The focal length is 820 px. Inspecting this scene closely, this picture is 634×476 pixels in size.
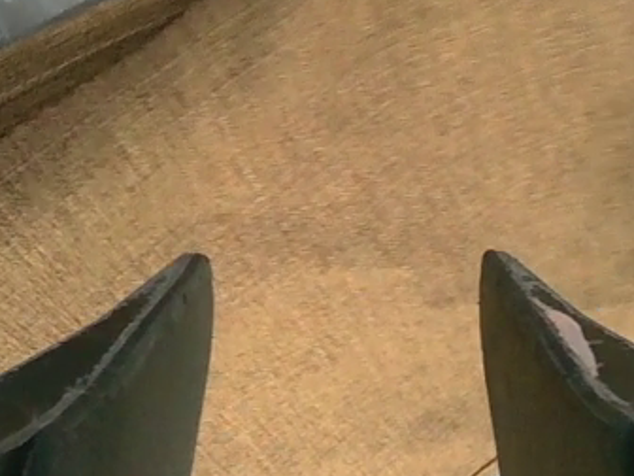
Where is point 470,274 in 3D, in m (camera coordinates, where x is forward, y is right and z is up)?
(0.254, 0.048, -0.011)

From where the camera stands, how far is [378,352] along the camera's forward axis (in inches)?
10.25

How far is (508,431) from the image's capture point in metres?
0.118

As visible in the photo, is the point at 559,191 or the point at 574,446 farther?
the point at 559,191

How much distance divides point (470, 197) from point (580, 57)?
0.050 meters

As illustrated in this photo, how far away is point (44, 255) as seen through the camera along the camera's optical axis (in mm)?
174

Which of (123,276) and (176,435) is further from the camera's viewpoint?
(123,276)

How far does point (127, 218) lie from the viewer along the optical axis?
18.1cm

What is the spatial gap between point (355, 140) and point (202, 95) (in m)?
0.048

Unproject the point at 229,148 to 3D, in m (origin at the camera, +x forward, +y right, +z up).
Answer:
(0.182, -0.019, 0.020)

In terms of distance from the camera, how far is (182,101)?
0.170m

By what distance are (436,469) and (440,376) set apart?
0.166 feet

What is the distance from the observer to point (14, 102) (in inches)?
6.33

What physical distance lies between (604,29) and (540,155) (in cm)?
4.2

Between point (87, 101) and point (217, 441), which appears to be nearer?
point (87, 101)

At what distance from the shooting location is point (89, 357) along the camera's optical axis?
96 mm

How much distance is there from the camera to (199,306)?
132mm

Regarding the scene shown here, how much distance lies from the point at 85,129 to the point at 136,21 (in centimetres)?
2.5

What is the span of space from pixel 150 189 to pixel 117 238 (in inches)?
0.55

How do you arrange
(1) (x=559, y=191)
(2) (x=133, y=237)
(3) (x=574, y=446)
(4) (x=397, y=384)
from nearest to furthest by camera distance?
1. (3) (x=574, y=446)
2. (2) (x=133, y=237)
3. (1) (x=559, y=191)
4. (4) (x=397, y=384)

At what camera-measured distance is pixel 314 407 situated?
26.6cm

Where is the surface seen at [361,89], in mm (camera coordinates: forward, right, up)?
(195, 11, 36)

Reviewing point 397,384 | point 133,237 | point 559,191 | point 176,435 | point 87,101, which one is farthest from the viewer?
point 397,384
